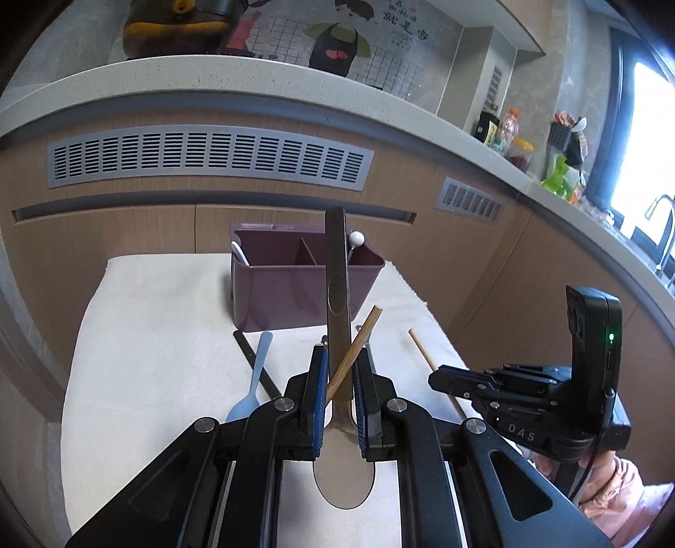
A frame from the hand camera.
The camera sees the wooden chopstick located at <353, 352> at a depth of five inches.
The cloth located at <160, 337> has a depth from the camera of ten inches.
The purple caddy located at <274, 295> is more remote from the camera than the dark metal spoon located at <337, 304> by six inches.
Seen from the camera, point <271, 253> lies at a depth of thirteen inches.
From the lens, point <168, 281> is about thirteen inches away.
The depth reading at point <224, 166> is thirteen inches.
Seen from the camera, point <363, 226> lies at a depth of twenty inches.
